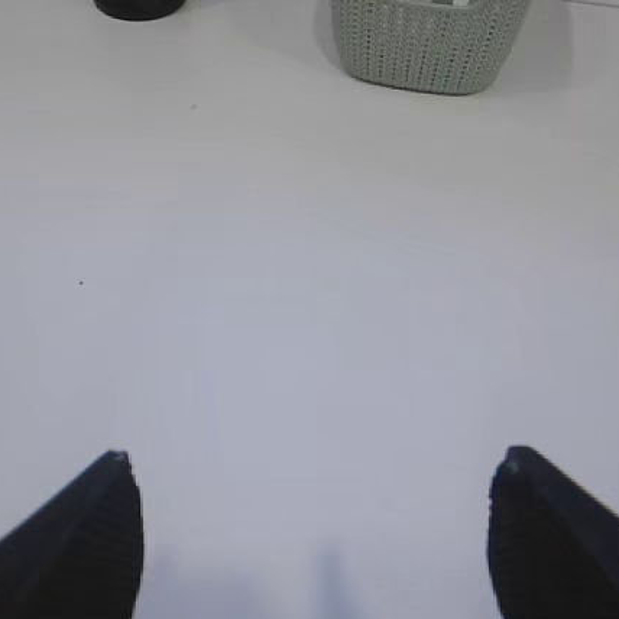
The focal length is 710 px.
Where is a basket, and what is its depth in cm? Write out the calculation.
Location: (428, 41)
Edge pixels: (336, 47), (512, 47)
Apparent size = 512 - 336 = 176 px
Physical size ≈ 13.2 cm
Depth = focal length · physical size / apparent size = 710 · 13.2 / 176 = 53.2 cm
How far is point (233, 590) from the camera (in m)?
0.317
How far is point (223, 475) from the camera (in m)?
0.349
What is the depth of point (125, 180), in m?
0.477
